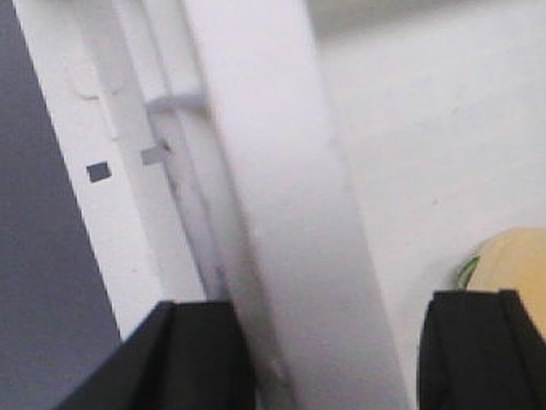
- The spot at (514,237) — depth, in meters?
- approximately 0.344 meters
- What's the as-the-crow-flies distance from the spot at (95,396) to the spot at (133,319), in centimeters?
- approximately 29.3 centimeters
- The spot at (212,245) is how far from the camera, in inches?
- approximately 4.5 inches
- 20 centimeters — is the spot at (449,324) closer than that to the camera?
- yes
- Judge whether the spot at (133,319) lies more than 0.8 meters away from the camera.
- no
